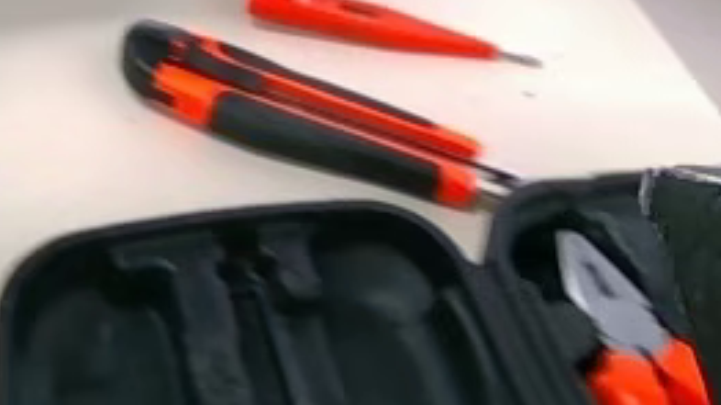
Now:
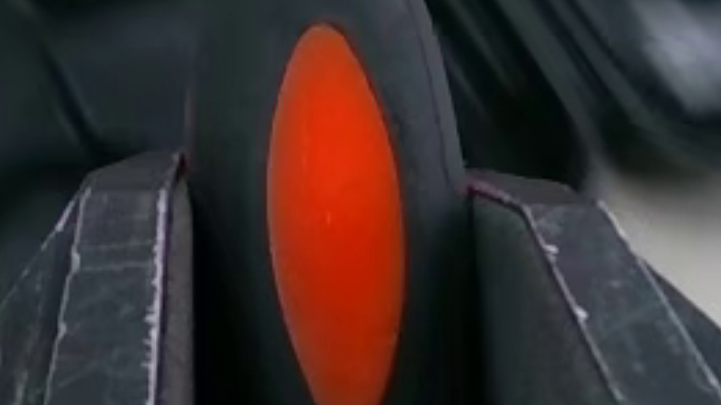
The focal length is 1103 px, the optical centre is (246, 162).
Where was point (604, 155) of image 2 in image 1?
out of view
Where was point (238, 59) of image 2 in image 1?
moved
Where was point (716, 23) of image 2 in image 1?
out of view
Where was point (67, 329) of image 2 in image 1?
on the gripper
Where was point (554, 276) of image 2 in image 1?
on the gripper
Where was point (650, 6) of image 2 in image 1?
out of view
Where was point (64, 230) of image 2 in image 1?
on the gripper
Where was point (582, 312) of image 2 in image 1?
on the gripper
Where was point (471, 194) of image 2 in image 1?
on the gripper
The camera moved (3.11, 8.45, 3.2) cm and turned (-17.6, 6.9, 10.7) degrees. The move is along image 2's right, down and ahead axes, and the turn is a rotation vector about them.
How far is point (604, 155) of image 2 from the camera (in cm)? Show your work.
Match in image 1: out of view, so can't triangulate
Depth ≈ 23.2 cm
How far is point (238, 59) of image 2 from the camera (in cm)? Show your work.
Match in image 1: it moved, so can't triangulate
Depth ≈ 8.9 cm
